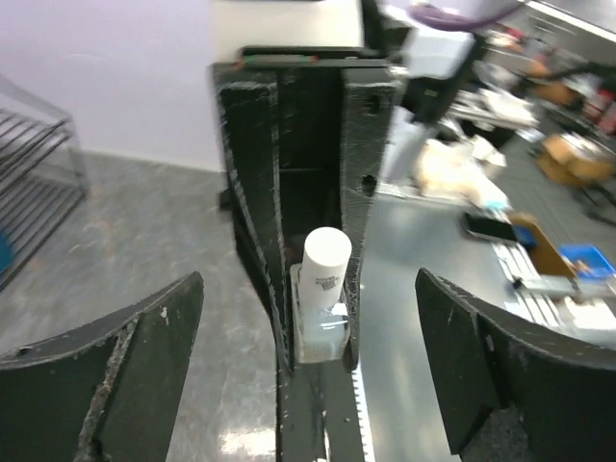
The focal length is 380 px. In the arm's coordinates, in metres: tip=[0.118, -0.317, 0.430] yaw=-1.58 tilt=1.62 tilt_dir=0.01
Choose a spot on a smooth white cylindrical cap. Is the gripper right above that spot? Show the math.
Smooth white cylindrical cap: at (328, 247)
Going straight down, the gripper lands at: (309, 279)
Error right in the image ≈ 0.000 m
Error up in the image ≈ -0.007 m (measured parallel to the ground, though from here the point appears above the landing spot)
Image right, in the arm's axes = (cos(yaw), sin(yaw)) = (cos(-1.58), sin(-1.58)) = (-0.009, -1.000)
Image up, in the arm's axes = (-sin(yaw), cos(yaw)) = (1.000, -0.009)
Move = error right × image right + error up × image up = 0.000 × (-0.009, -1.000) + (-0.007) × (1.000, -0.009) = (-0.007, 0.000) m
New position = tip + move = (0.118, -0.317) + (-0.007, 0.000) = (0.111, -0.317) m
Distance to move = √((-0.007)² + 0.000²) = 0.007 m
Lined up (within 0.02 m)? 0.007 < 0.02, so yes
